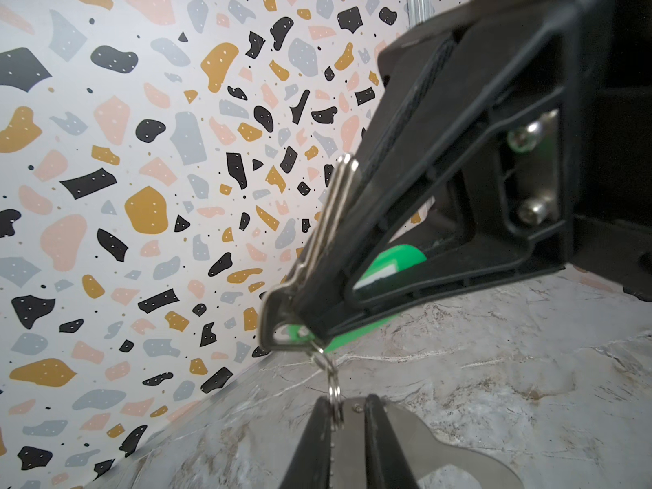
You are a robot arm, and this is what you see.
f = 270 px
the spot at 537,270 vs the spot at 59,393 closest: The spot at 537,270
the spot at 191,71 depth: 43.6 centimeters
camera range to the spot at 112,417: 46.5 centimeters
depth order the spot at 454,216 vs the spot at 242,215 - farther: The spot at 242,215
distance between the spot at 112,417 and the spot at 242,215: 37.7 centimeters
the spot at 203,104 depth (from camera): 45.2 centimeters
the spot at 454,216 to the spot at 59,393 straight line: 58.8 centimeters
